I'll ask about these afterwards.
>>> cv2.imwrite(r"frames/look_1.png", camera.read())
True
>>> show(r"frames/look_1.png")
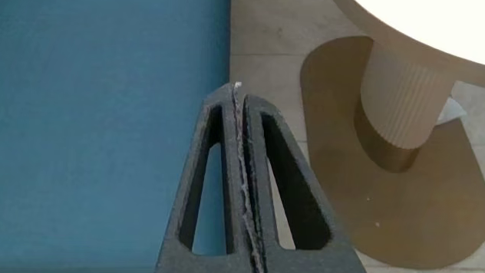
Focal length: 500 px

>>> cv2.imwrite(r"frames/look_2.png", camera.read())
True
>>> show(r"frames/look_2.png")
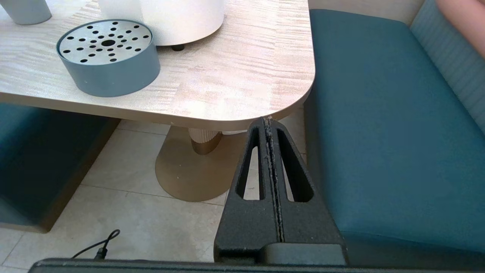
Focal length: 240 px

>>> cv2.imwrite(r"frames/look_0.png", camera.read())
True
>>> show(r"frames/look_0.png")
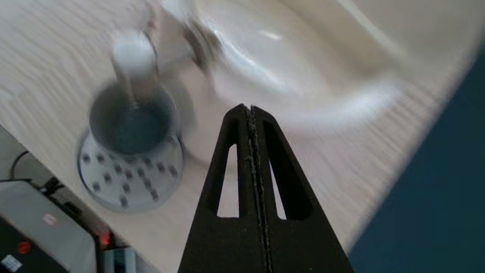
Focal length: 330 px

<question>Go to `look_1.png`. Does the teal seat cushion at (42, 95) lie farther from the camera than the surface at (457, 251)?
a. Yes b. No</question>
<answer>b</answer>
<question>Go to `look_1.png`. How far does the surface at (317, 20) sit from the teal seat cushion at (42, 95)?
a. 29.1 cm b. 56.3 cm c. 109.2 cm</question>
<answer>c</answer>
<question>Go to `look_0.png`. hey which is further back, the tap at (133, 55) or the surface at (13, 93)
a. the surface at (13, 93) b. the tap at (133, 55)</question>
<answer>a</answer>
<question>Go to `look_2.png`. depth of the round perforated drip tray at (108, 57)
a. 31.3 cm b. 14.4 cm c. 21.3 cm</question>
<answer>a</answer>
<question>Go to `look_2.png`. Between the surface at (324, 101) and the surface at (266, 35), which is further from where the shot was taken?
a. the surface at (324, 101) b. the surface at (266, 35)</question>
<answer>a</answer>
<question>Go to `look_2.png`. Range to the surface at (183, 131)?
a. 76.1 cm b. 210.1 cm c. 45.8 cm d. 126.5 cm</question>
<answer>d</answer>
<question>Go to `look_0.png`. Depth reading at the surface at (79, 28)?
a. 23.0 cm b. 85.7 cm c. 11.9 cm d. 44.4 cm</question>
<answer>d</answer>
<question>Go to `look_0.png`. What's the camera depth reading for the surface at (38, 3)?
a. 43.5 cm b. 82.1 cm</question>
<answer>a</answer>
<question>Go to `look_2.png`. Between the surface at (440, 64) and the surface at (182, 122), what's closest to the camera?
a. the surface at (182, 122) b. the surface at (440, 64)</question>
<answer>a</answer>
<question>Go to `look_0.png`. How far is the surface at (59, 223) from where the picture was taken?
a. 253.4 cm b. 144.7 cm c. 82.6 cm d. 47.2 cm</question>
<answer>c</answer>
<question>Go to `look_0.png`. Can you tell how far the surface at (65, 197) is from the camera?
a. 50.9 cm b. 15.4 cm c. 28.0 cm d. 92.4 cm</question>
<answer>d</answer>
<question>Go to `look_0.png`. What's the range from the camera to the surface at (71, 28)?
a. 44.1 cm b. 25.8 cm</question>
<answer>a</answer>
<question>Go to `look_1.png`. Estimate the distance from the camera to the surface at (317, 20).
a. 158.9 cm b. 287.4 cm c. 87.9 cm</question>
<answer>a</answer>
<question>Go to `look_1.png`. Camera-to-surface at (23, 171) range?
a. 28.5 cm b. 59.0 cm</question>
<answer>b</answer>
